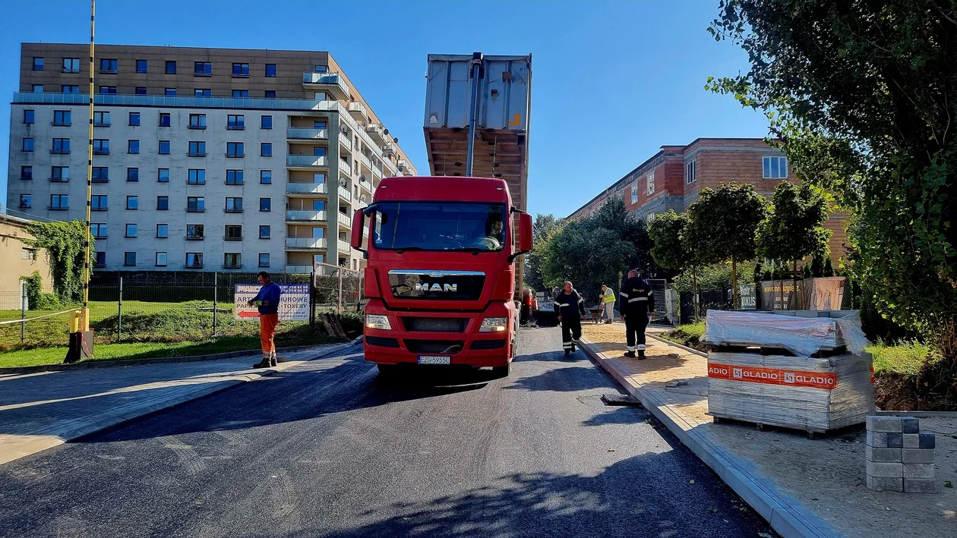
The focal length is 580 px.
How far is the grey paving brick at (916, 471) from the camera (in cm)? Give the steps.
Opposite edges: (902, 471), (934, 470)
Real size ≈ 22.0 cm
Apparent size = √((934 − 902)² + (471 − 470)²) = 32 px
Distance = focal length × real size ÷ apparent size = 580 × 22.0 ÷ 32 = 398.8 cm
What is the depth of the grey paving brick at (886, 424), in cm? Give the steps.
Opposite edges: (865, 423), (901, 424)
Real size ≈ 25.2 cm
Apparent size = √((901 − 865)² + (424 − 423)²) = 36 px
Distance = focal length × real size ÷ apparent size = 580 × 25.2 ÷ 36 = 406.0 cm
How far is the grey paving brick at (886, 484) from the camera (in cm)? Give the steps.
Opposite edges: (865, 482), (903, 485)
Real size ≈ 25.9 cm
Apparent size = √((903 − 865)² + (485 − 482)²) = 38 px
Distance = focal length × real size ÷ apparent size = 580 × 25.9 ÷ 38 = 395.3 cm
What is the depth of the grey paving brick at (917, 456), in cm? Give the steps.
Opposite edges: (901, 455), (934, 455)
Real size ≈ 22.4 cm
Apparent size = 934 − 901 = 33 px
Distance = focal length × real size ÷ apparent size = 580 × 22.4 ÷ 33 = 393.7 cm
